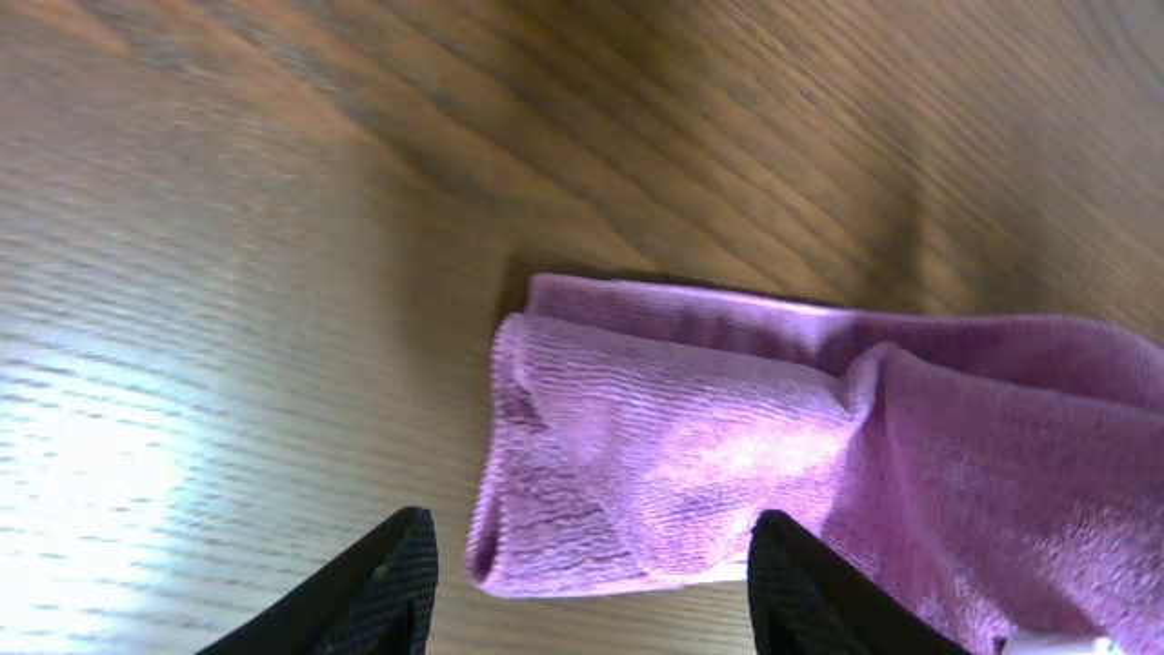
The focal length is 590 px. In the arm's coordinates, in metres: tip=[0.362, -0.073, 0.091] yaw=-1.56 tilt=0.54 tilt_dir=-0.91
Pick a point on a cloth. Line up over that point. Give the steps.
Cloth: pixel (948, 439)
Going straight down, the gripper lands at: (444, 394)
Gap right in the image ≈ 0.142 m
Gap up in the image ≈ -0.013 m
Image right, in the arm's axes = (cos(yaw), sin(yaw)) = (cos(-1.56), sin(-1.56)) = (0.011, -1.000)
Image up, in the arm's axes = (-sin(yaw), cos(yaw)) = (1.000, 0.011)
Move = gap right × image right + gap up × image up = 0.142 × (0.011, -1.000) + (-0.013) × (1.000, 0.011) = (-0.011, -0.142) m
New position = tip + move = (0.362, -0.073) + (-0.011, -0.142) = (0.351, -0.215) m
Distance to move = √((-0.011)² + (-0.142)²) = 0.142 m
Lined up before moving (within 0.02 m)? 0.142 ≥ 0.02, so no
